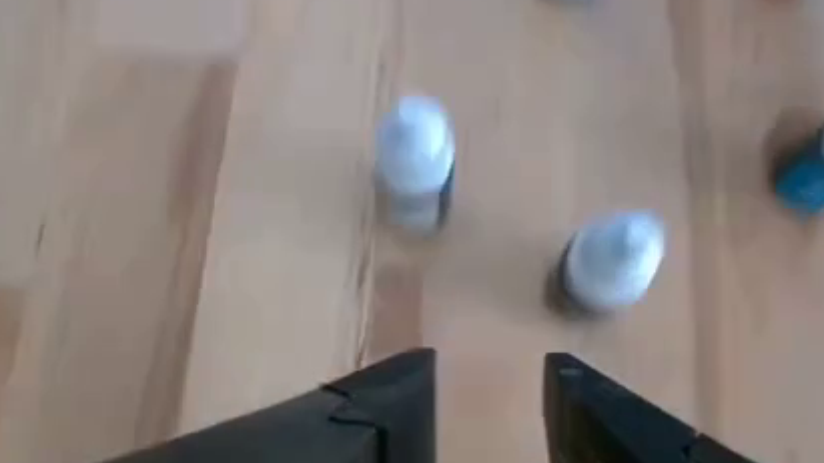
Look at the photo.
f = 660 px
Operator: Going by the picture alone, is the white cap located at (616, 247) up or down from the small white-capped bottle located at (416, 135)? One word.
Robot: Down
Operator: in this photo, which way does the white cap located at (616, 247) have to slide to end up at the small white-capped bottle: right or left?
Robot: Left
